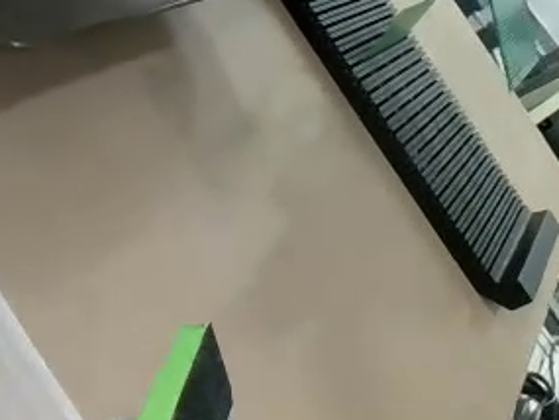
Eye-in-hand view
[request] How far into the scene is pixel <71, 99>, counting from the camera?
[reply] 46.3 cm.
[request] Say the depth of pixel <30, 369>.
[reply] 25.9 cm.
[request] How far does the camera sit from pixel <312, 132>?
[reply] 63.8 cm.
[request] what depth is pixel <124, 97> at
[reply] 49.8 cm.
